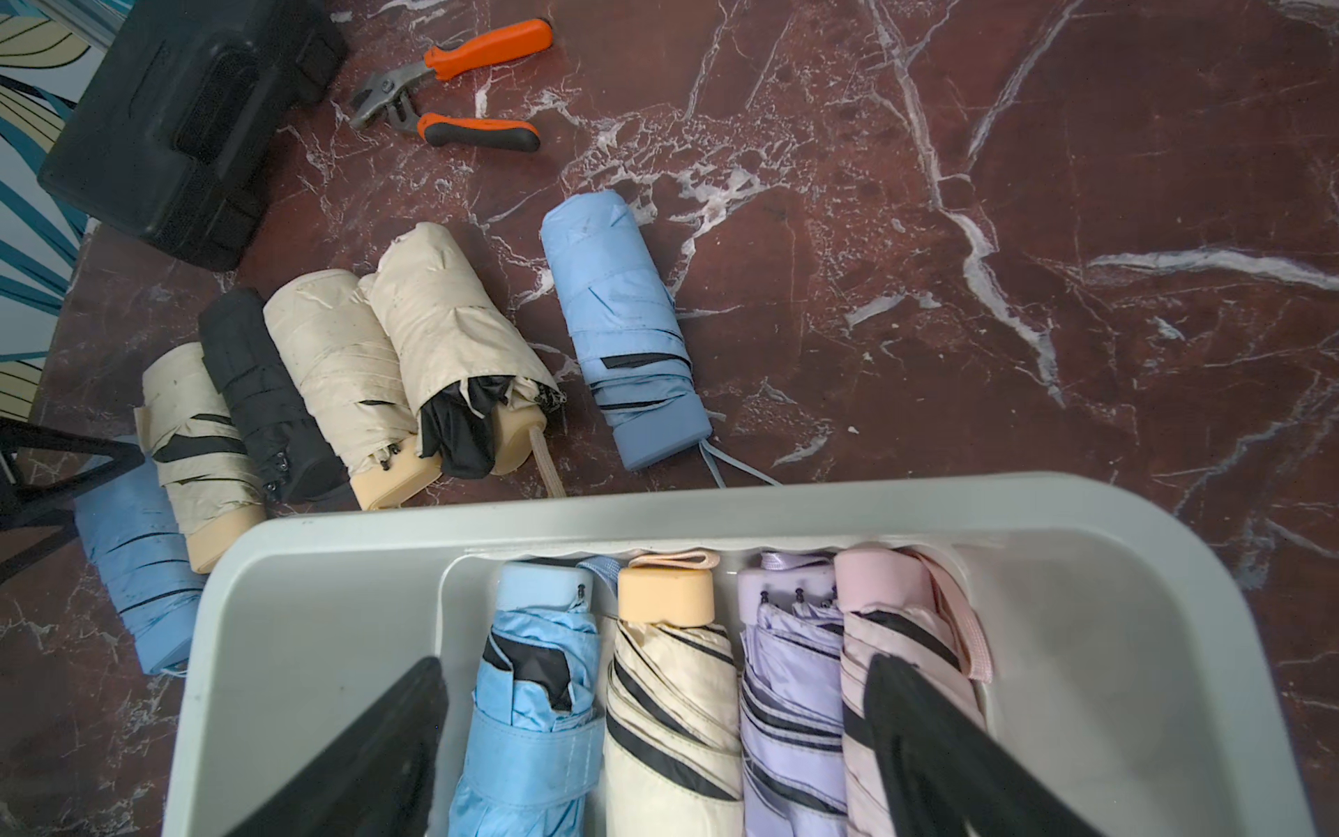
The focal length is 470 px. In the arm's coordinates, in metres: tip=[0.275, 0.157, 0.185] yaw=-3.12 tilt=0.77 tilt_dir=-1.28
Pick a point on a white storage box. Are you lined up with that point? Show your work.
White storage box: pixel (295, 678)
Spot straight below the gripper: (733, 605)
Error right in the image: about -0.163 m
Error up in the image: about -0.023 m
Image right, in the arm's axes = (cos(yaw), sin(yaw)) = (cos(-3.12), sin(-3.12)) = (-1.000, -0.022)
Image up, in the arm's axes = (-sin(yaw), cos(yaw)) = (0.022, -1.000)
Move = error right * image right + error up * image up = -0.163 * (-1.000, -0.022) + (-0.023) * (0.022, -1.000) = (0.162, 0.027) m
Goal = tip + move = (0.275, 0.157) + (0.162, 0.027) = (0.437, 0.184) m
Distance to move = sqrt(0.162^2 + 0.027^2) = 0.164 m
Lined up (within 0.02 m)? 0.164 >= 0.02, so no
